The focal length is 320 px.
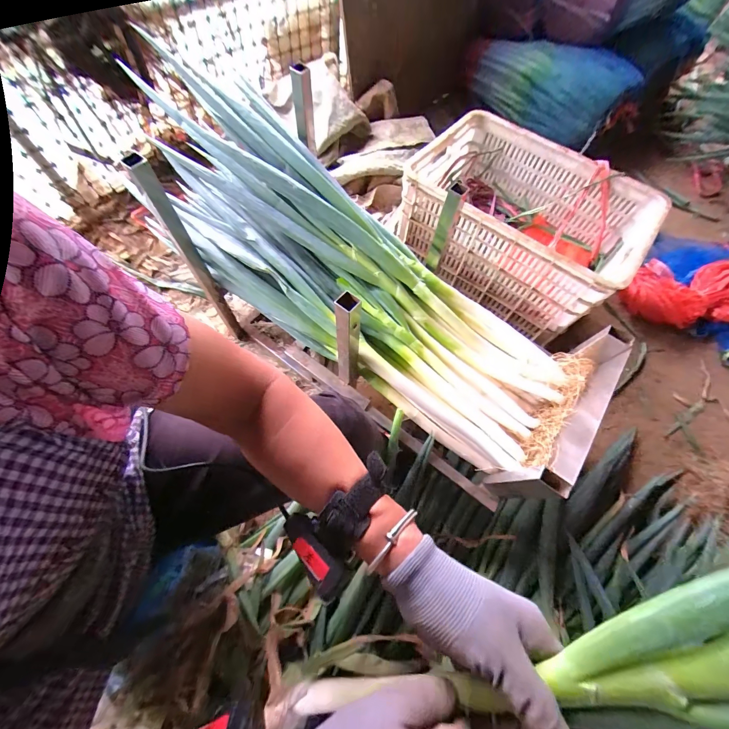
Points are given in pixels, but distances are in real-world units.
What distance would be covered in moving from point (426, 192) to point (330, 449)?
65.6 cm

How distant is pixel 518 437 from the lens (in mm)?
546

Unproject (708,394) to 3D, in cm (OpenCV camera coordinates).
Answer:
(88.3, 7.6, 82.1)

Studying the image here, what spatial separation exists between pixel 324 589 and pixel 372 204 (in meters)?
1.012

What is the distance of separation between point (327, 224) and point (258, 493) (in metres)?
0.436

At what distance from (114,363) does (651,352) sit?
116.9 centimetres

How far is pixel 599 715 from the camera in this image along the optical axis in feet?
0.631

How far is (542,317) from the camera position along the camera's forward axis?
747 millimetres

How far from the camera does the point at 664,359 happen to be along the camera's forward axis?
2.878 feet

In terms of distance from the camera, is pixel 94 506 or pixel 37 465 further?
pixel 94 506

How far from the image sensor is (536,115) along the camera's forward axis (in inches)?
41.50

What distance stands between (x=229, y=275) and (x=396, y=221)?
2.075ft

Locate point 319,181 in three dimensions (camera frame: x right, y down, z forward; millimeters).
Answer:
(-80, -322, 561)

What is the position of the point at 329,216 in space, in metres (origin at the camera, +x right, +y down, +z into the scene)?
(-0.059, -0.252, 0.543)

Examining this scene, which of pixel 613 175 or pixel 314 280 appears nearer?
pixel 314 280

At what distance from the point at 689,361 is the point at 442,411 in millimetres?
834

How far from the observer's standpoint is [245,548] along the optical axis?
0.575 m

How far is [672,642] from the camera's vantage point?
0.178 metres

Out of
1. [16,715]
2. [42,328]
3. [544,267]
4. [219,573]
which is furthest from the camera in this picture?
[544,267]

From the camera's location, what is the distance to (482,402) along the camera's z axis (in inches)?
22.34

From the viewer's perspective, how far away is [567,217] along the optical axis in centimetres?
84.0

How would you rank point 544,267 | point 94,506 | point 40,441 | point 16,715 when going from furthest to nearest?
point 544,267
point 16,715
point 94,506
point 40,441

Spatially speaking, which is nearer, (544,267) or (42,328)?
(42,328)
